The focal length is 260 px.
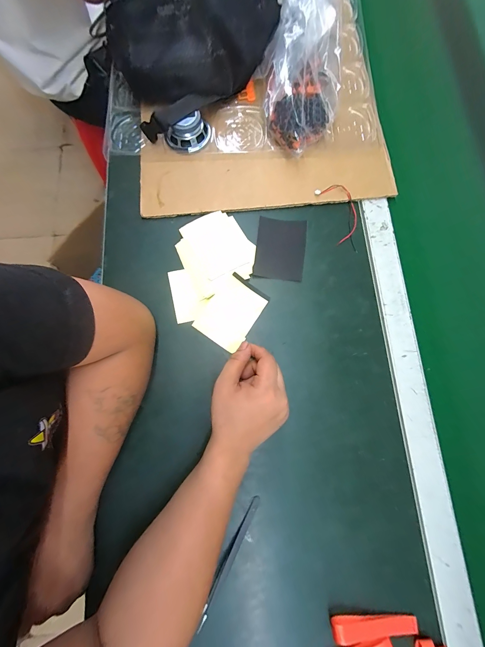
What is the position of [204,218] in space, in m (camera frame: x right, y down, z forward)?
(-0.058, -0.161, 0.392)

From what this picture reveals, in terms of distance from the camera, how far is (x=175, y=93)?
406 millimetres

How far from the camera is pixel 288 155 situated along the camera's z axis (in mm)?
408

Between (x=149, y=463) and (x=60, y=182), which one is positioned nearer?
(x=149, y=463)

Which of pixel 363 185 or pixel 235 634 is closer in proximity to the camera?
pixel 235 634

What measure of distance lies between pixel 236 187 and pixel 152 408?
347 millimetres

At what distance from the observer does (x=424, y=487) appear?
0.346 m

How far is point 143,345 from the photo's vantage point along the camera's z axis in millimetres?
301

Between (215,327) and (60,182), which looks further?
(60,182)

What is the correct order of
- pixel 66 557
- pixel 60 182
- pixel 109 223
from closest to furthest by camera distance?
pixel 66 557 → pixel 109 223 → pixel 60 182

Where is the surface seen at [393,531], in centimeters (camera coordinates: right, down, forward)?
(17.9, 24.7, 33.6)

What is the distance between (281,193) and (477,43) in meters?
1.194

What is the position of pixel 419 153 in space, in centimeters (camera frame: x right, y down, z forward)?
(81.0, -78.8, 122.1)

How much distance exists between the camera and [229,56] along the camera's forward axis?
393mm

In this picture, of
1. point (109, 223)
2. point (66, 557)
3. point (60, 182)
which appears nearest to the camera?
point (66, 557)

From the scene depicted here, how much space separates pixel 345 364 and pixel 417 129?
1388 mm

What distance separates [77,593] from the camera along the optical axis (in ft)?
0.955

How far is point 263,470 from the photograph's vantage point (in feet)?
1.125

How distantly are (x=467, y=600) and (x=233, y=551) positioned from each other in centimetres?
26.4

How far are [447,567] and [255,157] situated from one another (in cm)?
59.1

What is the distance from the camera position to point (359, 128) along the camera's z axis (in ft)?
1.390

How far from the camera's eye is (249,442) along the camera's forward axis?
0.301 meters

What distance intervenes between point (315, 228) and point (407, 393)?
0.865 ft
